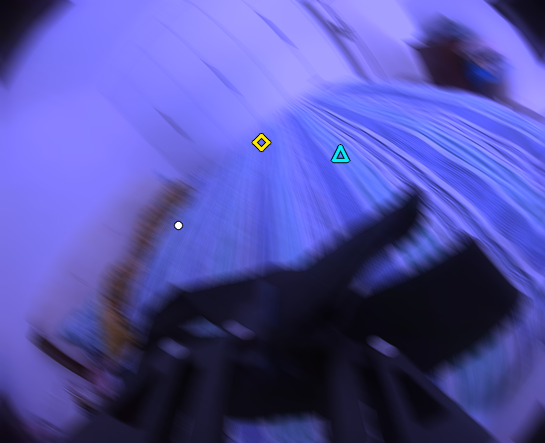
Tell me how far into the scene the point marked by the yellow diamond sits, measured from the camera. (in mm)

1332 mm.

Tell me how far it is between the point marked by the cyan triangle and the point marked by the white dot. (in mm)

1025 mm.

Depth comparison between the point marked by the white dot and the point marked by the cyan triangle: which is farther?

The point marked by the white dot.

